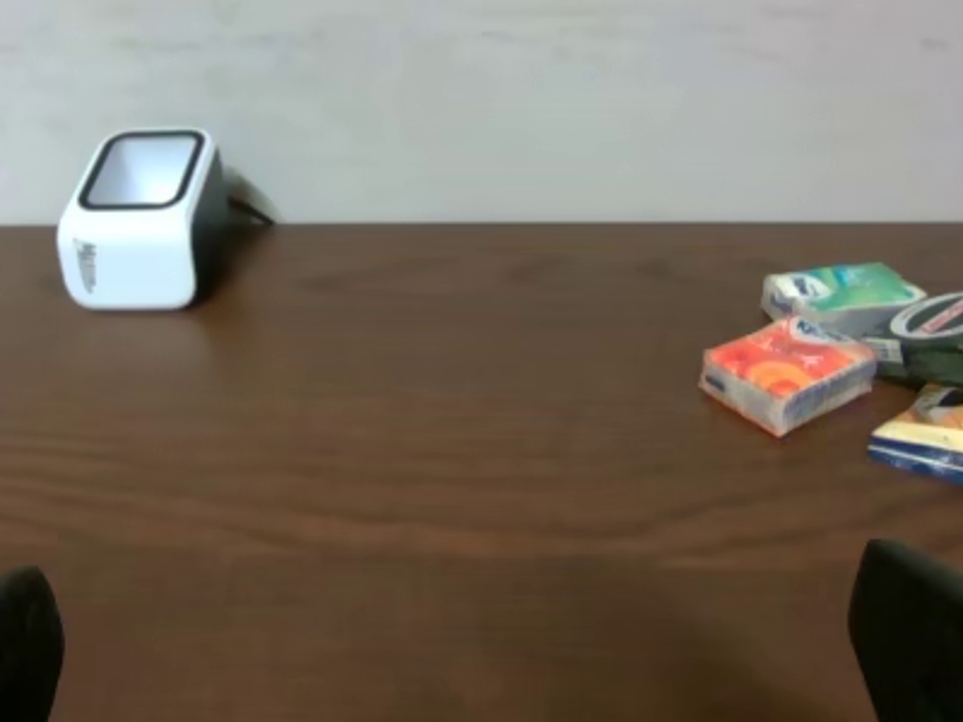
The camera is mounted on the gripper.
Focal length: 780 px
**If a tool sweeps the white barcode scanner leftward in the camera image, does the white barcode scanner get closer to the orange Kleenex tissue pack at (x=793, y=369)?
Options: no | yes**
no

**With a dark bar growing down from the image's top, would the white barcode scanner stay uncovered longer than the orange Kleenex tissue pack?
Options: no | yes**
no

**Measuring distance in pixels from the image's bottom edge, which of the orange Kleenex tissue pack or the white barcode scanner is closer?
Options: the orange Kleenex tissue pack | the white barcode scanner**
the orange Kleenex tissue pack

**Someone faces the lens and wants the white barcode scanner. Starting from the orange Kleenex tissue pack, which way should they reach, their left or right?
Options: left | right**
right

